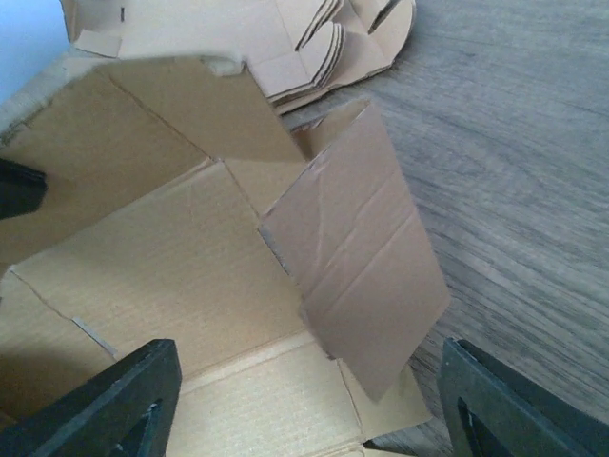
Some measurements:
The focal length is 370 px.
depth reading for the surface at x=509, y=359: 17 cm.
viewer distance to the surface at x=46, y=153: 11 cm.
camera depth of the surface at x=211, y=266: 17 cm.
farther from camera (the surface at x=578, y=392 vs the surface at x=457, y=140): The surface at x=457, y=140.
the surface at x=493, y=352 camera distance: 17 cm.
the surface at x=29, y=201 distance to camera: 11 cm.
